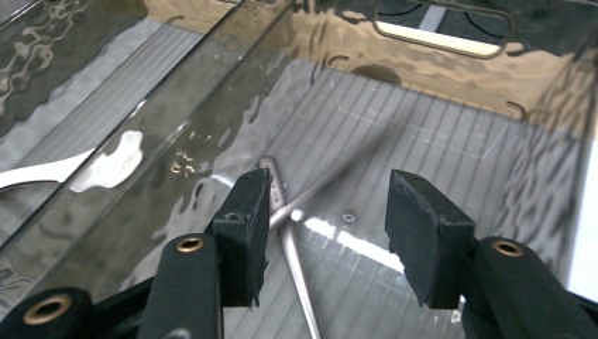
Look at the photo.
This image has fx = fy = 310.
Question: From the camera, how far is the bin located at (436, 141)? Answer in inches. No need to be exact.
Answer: About 8 inches from the camera.

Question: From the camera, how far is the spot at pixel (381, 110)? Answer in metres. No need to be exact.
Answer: Its depth is about 0.22 metres.

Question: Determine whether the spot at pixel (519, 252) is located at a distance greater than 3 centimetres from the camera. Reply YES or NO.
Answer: YES

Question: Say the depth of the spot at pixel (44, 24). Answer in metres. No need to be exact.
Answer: The camera is 0.25 metres from the spot at pixel (44, 24).

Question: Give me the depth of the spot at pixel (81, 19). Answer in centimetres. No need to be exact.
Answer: Roughly 28 centimetres.

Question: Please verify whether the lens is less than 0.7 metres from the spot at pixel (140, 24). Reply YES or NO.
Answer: YES

